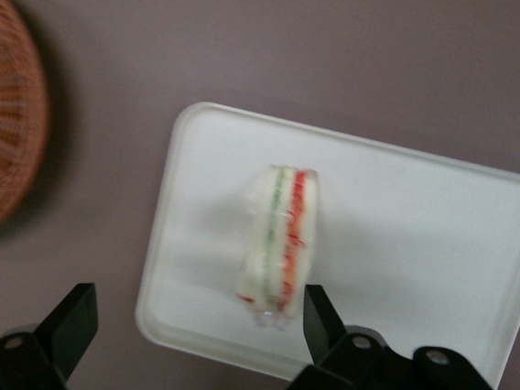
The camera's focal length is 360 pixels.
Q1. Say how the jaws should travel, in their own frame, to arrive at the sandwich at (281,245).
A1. right by 63 mm; down by 45 mm; forward by 174 mm

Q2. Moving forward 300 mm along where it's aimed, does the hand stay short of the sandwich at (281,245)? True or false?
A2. false

